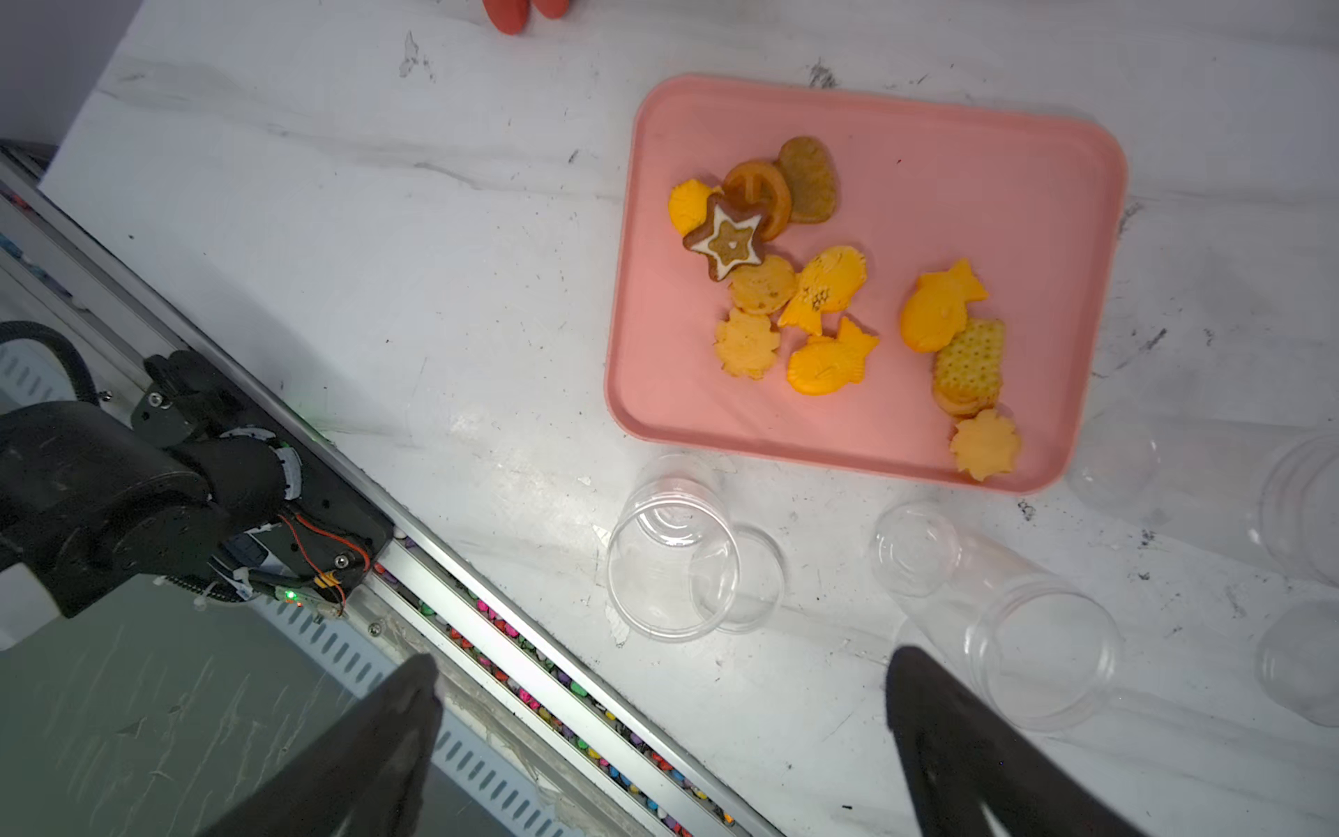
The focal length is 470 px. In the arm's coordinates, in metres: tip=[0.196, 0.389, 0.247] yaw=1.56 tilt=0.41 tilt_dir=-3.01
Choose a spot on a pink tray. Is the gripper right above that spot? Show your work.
Pink tray: at (997, 187)
Spot straight below the gripper: (684, 467)
Offset right in the picture ≈ 0.201 m
Offset up in the picture ≈ 0.173 m
Picture right, in the arm's axes = (cos(yaw), sin(yaw)) = (cos(1.56), sin(1.56)) = (0.011, 1.000)
Picture up, in the arm's axes = (-sin(yaw), cos(yaw)) = (-1.000, 0.011)
Move = offset right × picture right + offset up × picture up = 0.201 × (0.011, 1.000) + 0.173 × (-1.000, 0.011) = (-0.171, 0.203) m
Goal = tip + move = (0.196, 0.389) + (-0.171, 0.203) = (0.025, 0.592) m
Length of the move = √((-0.171)² + 0.203²) = 0.265 m
Lined up (within 0.02 m)? 0.265 ≥ 0.02, so no
